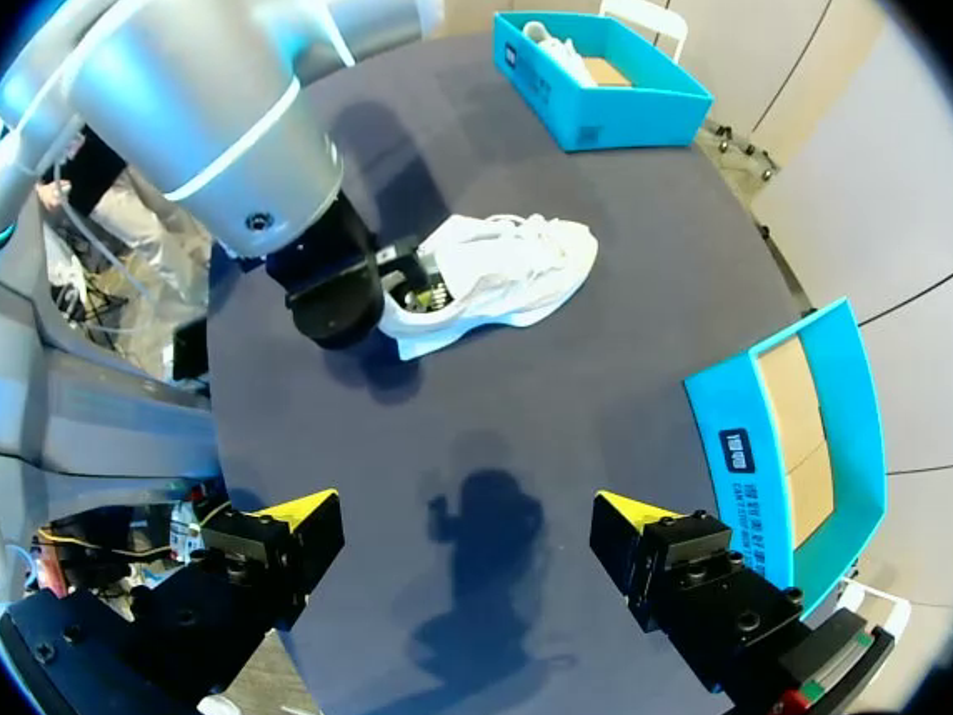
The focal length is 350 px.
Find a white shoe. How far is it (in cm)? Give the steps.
Pixel: (508, 269)
Endpoints: (469, 217), (498, 322)
Size in the image = √((498 - 469)² + (322 - 217)²) = 109 px
Real size ≈ 12.3 cm
Depth = focal length × real size / size in the image = 350 × 12.3 / 109 = 39.5 cm
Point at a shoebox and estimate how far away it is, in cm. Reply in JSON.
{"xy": [653, 110], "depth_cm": 40.5}
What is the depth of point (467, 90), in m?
0.544
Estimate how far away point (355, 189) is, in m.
0.490
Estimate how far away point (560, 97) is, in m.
0.415
